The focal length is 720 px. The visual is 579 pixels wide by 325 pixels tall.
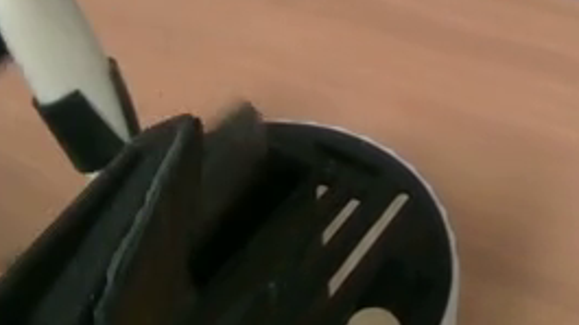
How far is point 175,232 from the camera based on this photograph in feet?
0.373

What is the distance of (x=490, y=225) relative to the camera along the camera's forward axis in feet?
1.599

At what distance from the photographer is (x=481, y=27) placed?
0.651 m

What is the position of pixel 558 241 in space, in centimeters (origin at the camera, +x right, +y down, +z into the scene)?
(18.6, 5.5, 47.2)

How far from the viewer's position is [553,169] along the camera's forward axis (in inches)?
20.25

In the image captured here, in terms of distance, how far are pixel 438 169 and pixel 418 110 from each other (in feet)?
0.237

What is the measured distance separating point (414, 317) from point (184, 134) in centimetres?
15.0

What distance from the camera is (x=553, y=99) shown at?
1.860ft

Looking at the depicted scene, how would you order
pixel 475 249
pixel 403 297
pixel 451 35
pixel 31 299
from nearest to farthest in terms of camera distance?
pixel 31 299
pixel 403 297
pixel 475 249
pixel 451 35

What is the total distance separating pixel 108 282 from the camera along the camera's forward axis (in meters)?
0.093

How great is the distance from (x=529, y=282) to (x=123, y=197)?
39.8cm

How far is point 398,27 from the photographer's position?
664 mm

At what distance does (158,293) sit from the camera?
0.106 meters

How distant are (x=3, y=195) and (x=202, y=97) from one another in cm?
16.5

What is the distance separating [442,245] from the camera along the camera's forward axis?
10.21 inches

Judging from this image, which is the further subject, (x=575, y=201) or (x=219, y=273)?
(x=575, y=201)

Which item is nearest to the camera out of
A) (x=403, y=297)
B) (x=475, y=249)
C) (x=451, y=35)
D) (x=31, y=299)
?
(x=31, y=299)

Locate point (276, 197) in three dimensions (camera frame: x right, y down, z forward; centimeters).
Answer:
(-0.4, 1.4, 28.9)

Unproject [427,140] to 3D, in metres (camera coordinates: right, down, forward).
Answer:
(0.109, -0.017, 0.554)

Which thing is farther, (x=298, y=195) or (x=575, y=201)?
(x=575, y=201)

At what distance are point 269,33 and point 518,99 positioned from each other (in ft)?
0.788

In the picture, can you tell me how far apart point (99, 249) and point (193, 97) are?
0.532 meters

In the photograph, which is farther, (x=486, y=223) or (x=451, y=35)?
(x=451, y=35)
